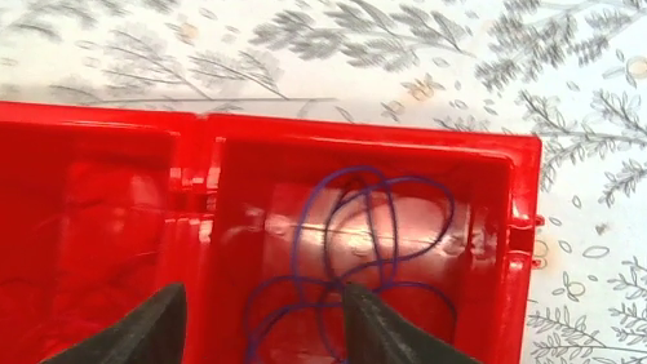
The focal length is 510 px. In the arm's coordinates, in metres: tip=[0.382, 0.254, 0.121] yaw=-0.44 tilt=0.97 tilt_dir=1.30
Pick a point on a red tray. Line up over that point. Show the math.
Red tray: pixel (60, 192)
Where the gripper would land: (318, 285)
Gap right in the image ≈ -0.144 m
Gap up in the image ≈ 0.050 m
Image right, in the arm's axes = (cos(yaw), sin(yaw)) = (cos(-0.44), sin(-0.44)) = (0.905, -0.426)
Image up, in the arm's axes = (-sin(yaw), cos(yaw)) = (0.426, 0.905)
Move = gap right × image right + gap up × image up = -0.144 × (0.905, -0.426) + 0.050 × (0.426, 0.905) = (-0.109, 0.107) m
Goal = tip + move = (0.382, 0.254) + (-0.109, 0.107) = (0.273, 0.361) m
Distance to move = √((-0.109)² + 0.107²) = 0.153 m
Lined up before moving (within 0.02 m)? 0.153 ≥ 0.02, so no
